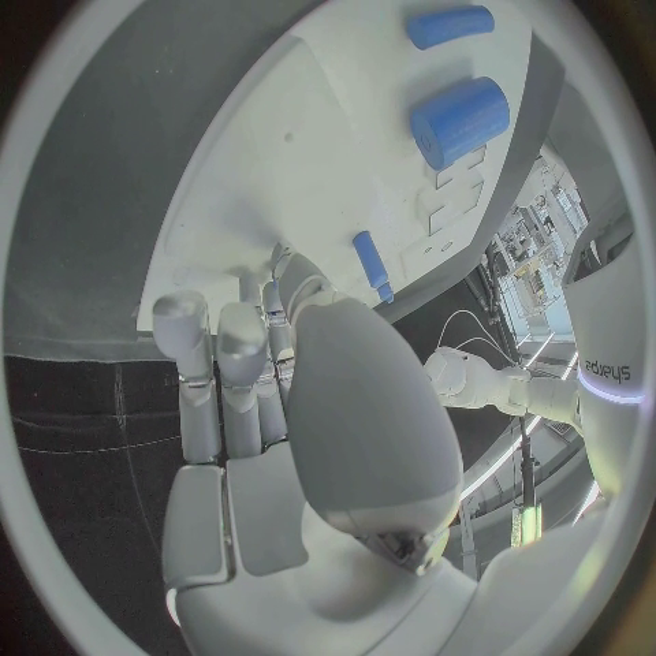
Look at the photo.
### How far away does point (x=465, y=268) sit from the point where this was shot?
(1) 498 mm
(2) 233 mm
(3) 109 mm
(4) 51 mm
1

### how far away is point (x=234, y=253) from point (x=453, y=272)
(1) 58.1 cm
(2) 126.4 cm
1

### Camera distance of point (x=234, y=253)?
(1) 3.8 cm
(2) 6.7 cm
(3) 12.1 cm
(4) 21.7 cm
3

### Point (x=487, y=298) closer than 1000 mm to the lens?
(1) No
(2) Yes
2

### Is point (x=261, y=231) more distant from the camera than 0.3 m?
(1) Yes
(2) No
2

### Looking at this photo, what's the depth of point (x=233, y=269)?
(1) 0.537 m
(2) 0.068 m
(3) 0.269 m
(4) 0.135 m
4

